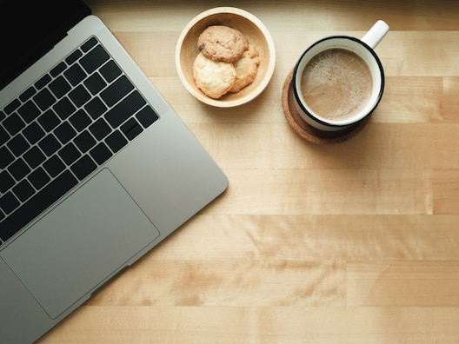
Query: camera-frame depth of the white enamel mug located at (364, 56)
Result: 0.726 meters
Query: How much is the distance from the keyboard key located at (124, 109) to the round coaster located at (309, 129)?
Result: 0.183 meters
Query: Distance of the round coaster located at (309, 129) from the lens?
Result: 0.765 meters
